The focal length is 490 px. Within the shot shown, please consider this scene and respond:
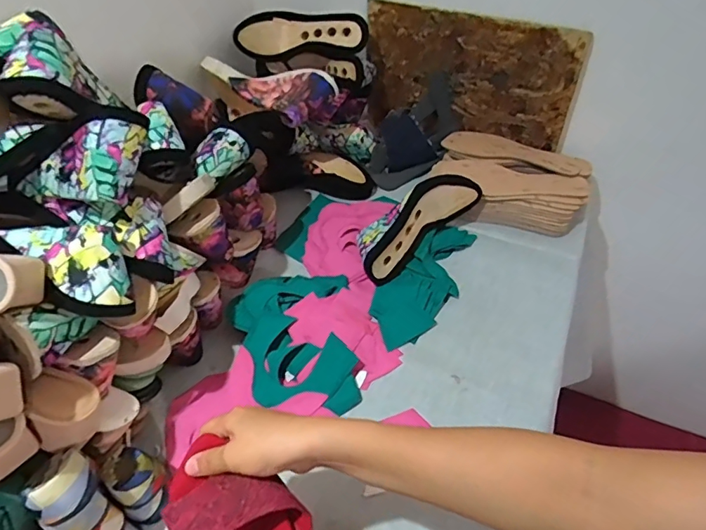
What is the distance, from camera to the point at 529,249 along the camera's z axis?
0.797m

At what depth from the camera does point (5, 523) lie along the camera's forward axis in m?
0.465

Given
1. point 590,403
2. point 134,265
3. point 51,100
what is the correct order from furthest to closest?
point 590,403 > point 134,265 > point 51,100

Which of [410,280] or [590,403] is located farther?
[590,403]

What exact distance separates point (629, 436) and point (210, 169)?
131.6 centimetres

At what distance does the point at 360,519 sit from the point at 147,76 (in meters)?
0.614

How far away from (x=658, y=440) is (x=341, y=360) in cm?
115.4

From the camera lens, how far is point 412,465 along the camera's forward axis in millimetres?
359

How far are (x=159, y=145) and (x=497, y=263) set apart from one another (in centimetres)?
51.2

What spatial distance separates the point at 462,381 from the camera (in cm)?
63.2

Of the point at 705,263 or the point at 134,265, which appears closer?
the point at 134,265

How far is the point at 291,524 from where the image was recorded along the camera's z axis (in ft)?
1.289

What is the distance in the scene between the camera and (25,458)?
0.470 meters

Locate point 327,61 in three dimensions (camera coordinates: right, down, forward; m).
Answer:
(-0.048, -0.384, 0.933)

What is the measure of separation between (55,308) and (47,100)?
0.196 metres

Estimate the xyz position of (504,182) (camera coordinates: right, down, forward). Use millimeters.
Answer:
(253, -138, 807)

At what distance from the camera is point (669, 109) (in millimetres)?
631

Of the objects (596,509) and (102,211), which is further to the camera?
(102,211)

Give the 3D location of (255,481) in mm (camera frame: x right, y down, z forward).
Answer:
(-77, 171, 395)

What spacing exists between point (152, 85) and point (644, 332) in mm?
1131

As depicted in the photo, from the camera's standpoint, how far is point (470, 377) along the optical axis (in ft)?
2.079

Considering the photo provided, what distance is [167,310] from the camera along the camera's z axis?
60.0cm

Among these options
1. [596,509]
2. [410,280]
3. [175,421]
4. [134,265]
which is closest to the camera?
[596,509]
